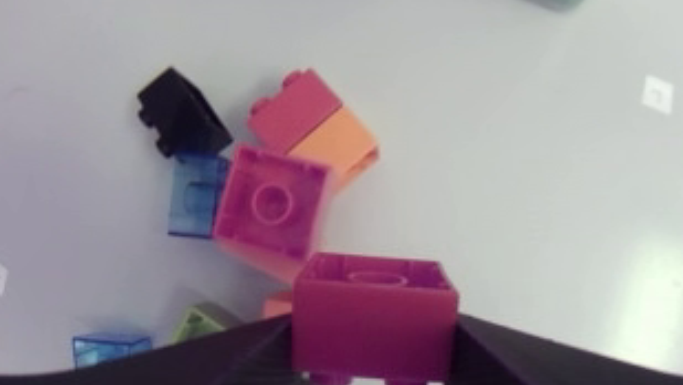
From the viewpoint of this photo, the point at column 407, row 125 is 20.8 centimetres away.
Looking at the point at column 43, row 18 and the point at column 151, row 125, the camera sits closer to the point at column 151, row 125.
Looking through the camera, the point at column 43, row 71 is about 23.1 centimetres away.
